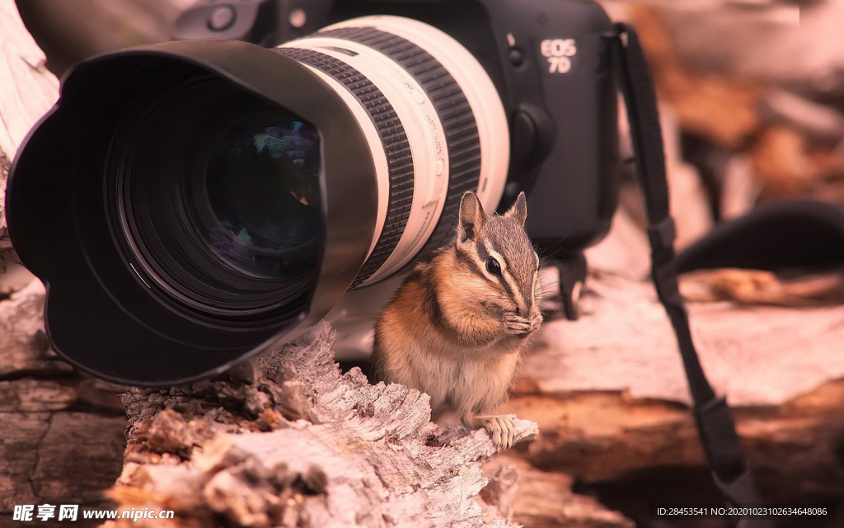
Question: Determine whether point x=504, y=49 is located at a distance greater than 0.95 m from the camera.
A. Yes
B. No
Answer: B

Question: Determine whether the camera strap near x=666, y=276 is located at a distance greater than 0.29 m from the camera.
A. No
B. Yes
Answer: B

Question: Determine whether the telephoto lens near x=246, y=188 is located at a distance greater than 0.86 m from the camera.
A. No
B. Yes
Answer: A

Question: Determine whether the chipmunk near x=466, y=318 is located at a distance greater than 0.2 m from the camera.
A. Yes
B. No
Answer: A

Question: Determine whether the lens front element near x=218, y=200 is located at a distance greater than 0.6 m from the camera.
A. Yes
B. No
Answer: B

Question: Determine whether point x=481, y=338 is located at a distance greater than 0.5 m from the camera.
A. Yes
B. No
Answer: B

